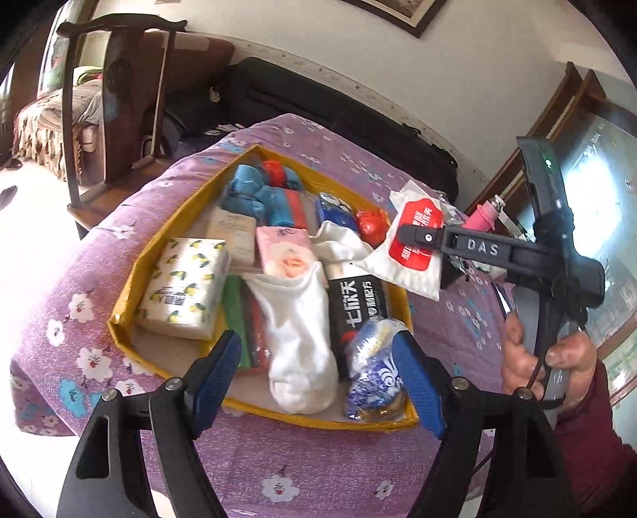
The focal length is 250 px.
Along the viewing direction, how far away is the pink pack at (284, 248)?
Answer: 8.9 in
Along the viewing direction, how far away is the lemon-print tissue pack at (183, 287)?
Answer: 5.5 in
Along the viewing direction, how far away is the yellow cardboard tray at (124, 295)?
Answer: 4.4 in
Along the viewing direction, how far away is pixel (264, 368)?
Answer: 6.1 in
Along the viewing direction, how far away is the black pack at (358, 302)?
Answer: 8.4 in
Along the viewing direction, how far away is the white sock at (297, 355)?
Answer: 6.2 in
